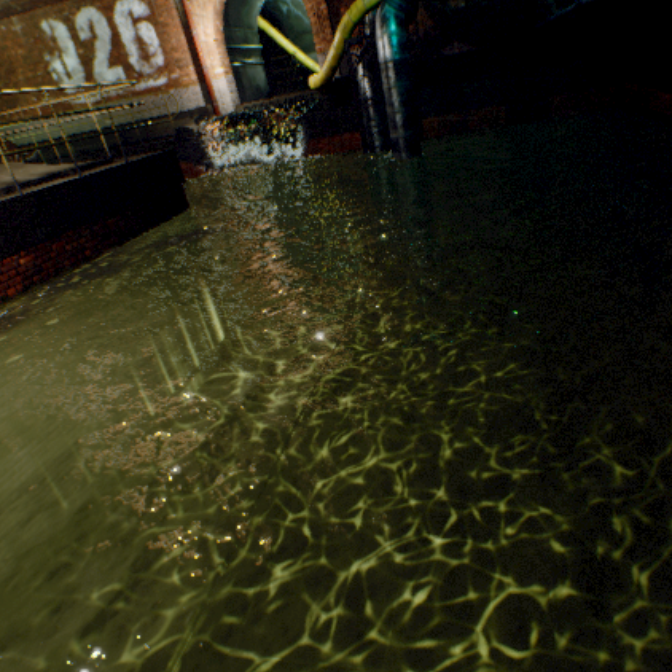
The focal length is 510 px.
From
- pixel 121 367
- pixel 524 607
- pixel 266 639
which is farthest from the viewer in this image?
pixel 121 367

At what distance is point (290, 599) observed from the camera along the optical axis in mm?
6848

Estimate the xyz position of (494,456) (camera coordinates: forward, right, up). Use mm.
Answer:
(8272, 2653, -1986)

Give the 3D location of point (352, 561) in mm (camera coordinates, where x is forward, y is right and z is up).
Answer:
(7179, 267, -3172)

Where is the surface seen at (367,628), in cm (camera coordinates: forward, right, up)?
(623, 41, -358)

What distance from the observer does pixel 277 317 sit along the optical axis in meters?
15.0

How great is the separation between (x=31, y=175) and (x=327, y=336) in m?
6.98

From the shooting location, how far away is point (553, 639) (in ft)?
18.0

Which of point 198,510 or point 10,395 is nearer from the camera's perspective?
point 10,395

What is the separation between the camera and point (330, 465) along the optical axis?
903cm

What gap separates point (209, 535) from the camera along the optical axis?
25.7ft

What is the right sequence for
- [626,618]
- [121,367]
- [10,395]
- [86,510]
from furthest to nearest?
[121,367], [86,510], [10,395], [626,618]

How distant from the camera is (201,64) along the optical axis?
53.8 feet

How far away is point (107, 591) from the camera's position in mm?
7011

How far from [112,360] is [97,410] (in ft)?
2.86

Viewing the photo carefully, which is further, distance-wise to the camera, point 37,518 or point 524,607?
point 37,518

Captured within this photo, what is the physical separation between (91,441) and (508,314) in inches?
371

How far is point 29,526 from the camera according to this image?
23.9 feet

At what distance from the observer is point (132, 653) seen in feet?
20.9

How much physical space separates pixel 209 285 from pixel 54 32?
12.2 meters

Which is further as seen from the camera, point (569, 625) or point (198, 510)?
point (198, 510)

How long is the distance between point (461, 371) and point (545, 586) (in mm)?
5308

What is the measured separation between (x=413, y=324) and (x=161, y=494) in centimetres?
735
